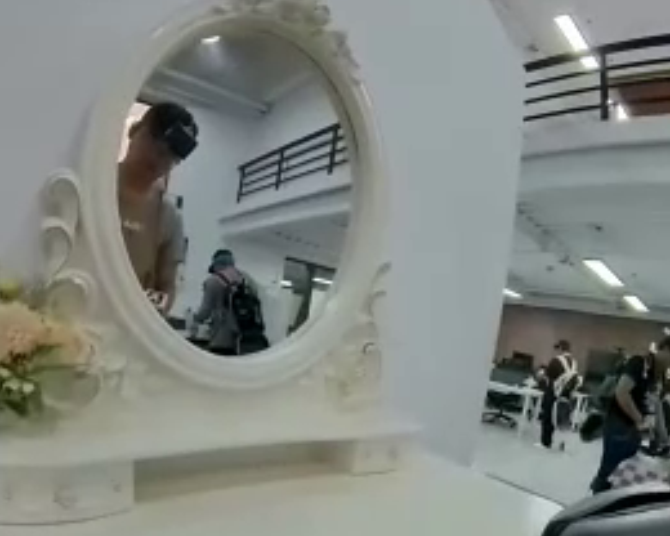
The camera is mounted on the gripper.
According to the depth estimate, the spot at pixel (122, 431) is 0.457 meters from the camera.
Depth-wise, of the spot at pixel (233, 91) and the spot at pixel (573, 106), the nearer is the spot at pixel (233, 91).
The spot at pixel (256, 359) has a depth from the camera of 0.655 meters.
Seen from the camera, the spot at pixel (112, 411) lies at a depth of 0.490 meters.
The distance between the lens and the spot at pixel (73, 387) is 0.456 meters.
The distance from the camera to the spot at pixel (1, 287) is 0.403 meters.
